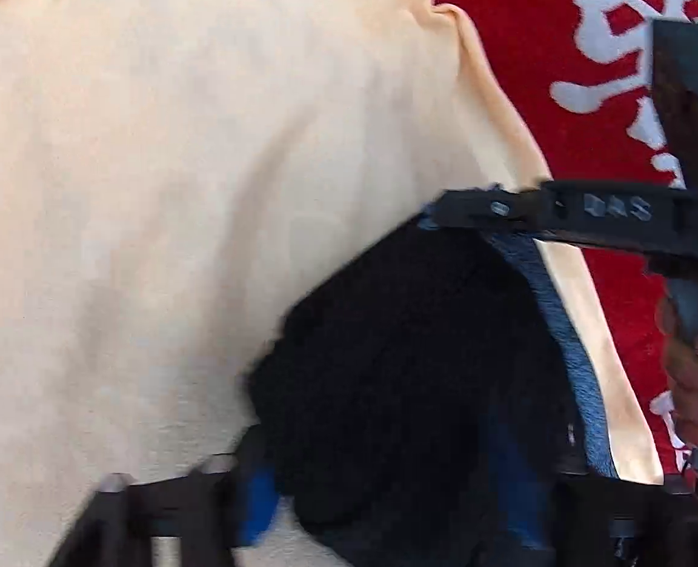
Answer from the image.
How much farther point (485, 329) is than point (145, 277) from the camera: 0.03 metres.
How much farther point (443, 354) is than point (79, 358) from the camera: 0.04 metres.
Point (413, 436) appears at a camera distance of 0.15 metres.
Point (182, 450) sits 0.13 metres from the camera.
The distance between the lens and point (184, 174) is 0.14 metres.
